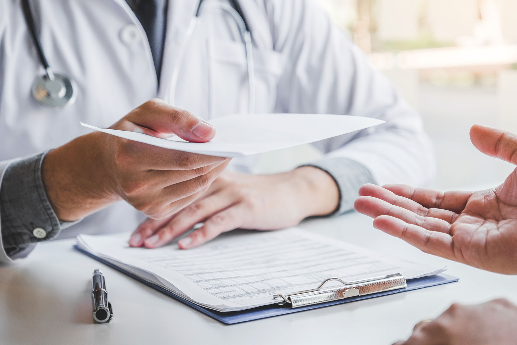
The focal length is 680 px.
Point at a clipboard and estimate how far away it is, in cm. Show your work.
Pixel: (306, 297)
Opposite edges: (78, 250), (458, 279)
Size in the image = √((458 − 78)² + (279 − 250)²) = 381 px
Physical size ≈ 34.8 cm
Distance = focal length × physical size ÷ size in the image = 680 × 34.8 ÷ 381 = 62.1 cm
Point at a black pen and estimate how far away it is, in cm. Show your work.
Pixel: (100, 298)
Opposite edges: (96, 268), (104, 321)
Size in the image = √((104 − 96)² + (321 − 268)²) = 54 px
Physical size ≈ 4.9 cm
Distance = focal length × physical size ÷ size in the image = 680 × 4.9 ÷ 54 = 61.7 cm
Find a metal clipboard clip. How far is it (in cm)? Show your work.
Pixel: (344, 290)
Opposite edges: (274, 298), (405, 279)
Size in the image = √((405 − 274)² + (298 − 279)²) = 132 px
Physical size ≈ 12.2 cm
Distance = focal length × physical size ÷ size in the image = 680 × 12.2 ÷ 132 = 62.8 cm
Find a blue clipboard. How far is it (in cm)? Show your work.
Pixel: (283, 307)
Opposite edges: (76, 248), (458, 279)
Size in the image = √((458 − 76)² + (279 − 248)²) = 383 px
Physical size ≈ 34.0 cm
Distance = focal length × physical size ÷ size in the image = 680 × 34.0 ÷ 383 = 60.4 cm
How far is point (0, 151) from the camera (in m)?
0.916
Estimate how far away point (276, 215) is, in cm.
86.3
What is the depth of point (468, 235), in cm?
60.4
